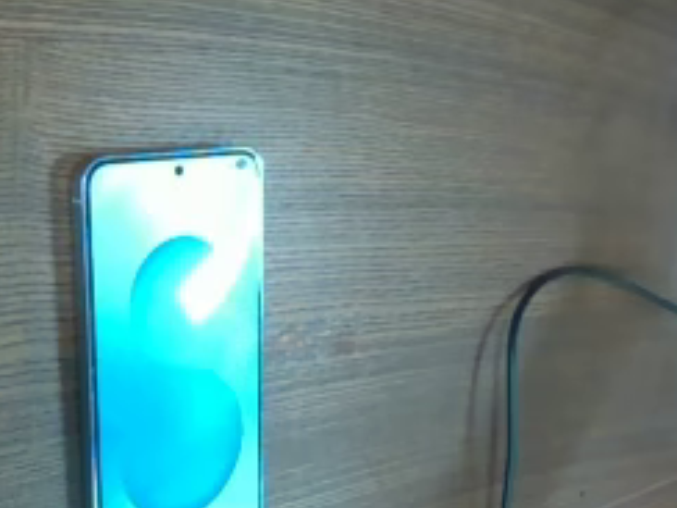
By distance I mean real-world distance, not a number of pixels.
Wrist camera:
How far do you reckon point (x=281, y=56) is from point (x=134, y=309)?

about 106 mm

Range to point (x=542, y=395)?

about 480 mm

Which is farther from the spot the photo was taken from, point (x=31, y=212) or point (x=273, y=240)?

point (x=273, y=240)

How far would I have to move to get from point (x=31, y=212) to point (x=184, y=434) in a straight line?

about 90 mm

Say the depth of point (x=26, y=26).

about 239 mm

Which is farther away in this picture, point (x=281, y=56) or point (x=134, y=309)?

point (x=281, y=56)

